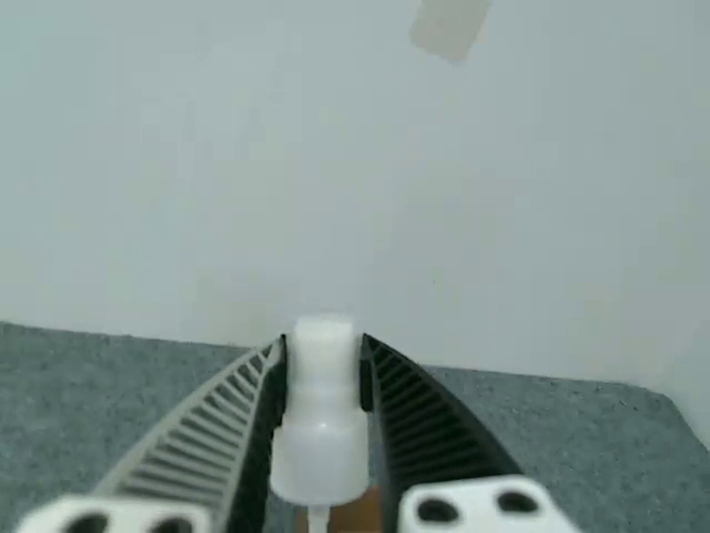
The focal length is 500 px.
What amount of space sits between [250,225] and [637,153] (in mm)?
355

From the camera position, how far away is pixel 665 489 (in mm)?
485

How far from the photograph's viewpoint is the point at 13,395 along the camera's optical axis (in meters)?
0.407

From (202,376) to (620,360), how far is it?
483 millimetres

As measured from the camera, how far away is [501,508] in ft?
0.243

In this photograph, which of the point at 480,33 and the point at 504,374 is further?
the point at 504,374

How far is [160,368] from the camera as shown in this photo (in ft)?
1.545

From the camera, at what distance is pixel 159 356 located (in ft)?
1.582

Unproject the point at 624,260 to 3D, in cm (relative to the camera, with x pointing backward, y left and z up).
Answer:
(-52.2, -28.1, 1.1)

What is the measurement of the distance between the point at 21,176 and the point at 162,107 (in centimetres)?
12.6

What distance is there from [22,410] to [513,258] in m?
0.456

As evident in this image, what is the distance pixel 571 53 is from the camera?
406mm

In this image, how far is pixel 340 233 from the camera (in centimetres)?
46.9

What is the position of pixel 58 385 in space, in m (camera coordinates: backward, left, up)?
(-0.426, 0.251, -0.097)

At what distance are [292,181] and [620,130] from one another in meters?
0.291

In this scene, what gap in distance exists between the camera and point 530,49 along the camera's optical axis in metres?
0.403

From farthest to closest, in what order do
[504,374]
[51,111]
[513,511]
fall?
[504,374], [51,111], [513,511]

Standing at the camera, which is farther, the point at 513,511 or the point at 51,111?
the point at 51,111

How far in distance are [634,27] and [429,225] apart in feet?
0.740

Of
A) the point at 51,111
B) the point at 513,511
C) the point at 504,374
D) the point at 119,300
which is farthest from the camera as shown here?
the point at 504,374

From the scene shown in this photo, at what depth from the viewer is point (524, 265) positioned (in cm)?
51.5

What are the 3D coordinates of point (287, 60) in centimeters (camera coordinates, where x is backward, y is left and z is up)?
(-38.2, 5.0, 16.0)

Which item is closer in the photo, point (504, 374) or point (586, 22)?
point (586, 22)
